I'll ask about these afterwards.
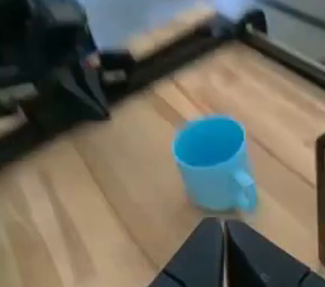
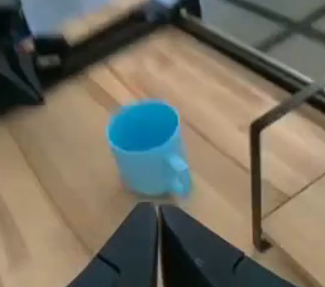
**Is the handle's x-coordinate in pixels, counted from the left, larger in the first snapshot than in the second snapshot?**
yes

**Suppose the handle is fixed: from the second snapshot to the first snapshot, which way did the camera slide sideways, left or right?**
left

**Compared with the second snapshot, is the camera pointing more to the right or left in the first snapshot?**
left

